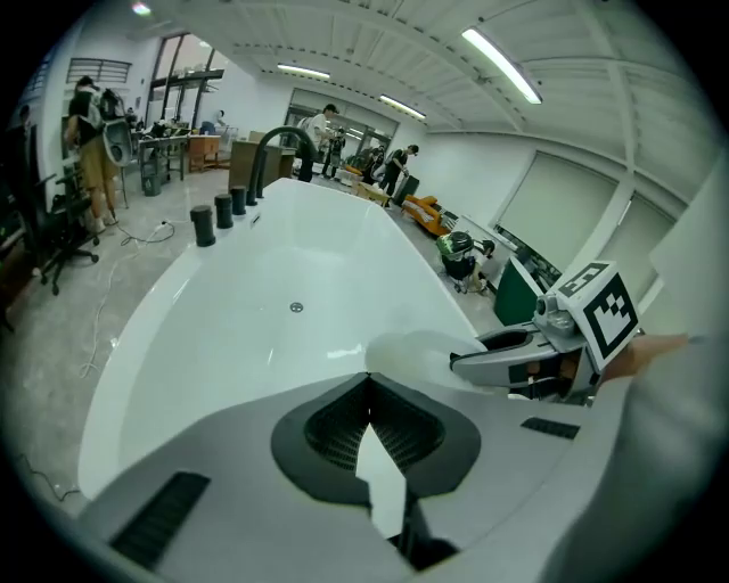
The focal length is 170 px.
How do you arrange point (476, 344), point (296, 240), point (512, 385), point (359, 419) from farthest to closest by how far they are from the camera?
1. point (296, 240)
2. point (476, 344)
3. point (512, 385)
4. point (359, 419)

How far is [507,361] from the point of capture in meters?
0.12

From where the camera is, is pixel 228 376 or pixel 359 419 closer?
pixel 359 419

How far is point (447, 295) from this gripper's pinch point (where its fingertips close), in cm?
47.2

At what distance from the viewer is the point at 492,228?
102.56 inches

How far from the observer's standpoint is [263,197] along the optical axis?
585 millimetres

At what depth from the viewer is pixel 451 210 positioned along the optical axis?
3443 millimetres

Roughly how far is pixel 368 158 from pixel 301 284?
531.4 cm

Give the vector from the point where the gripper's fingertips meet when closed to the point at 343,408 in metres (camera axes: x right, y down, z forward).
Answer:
(-0.020, 0.006, -0.032)

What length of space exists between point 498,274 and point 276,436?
3232 millimetres

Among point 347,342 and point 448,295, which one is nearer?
point 448,295

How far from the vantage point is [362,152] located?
451.9cm

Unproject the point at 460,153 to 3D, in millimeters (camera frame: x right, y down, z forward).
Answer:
(2290, -3368, 3192)

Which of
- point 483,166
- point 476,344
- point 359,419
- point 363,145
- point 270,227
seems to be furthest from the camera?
point 363,145

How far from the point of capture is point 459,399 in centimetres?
6.9

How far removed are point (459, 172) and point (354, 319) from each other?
4.36m

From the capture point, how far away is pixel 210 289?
295mm

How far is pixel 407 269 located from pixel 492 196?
3.37 meters

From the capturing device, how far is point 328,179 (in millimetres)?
4461

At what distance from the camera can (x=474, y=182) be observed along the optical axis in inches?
114.85

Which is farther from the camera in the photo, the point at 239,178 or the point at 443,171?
the point at 443,171

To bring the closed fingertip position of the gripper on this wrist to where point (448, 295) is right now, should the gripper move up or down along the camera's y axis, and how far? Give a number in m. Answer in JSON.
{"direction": "up", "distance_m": 0.041}

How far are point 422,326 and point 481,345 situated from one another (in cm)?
40.4

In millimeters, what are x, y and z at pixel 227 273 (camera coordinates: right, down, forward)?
(-357, -46, 372)

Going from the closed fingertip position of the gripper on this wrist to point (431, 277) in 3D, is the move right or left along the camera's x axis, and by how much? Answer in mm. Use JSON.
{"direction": "right", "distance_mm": 220}

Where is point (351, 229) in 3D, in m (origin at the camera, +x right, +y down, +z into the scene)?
(-0.107, -0.452, 1.201)

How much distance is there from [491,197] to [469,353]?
12.495 ft
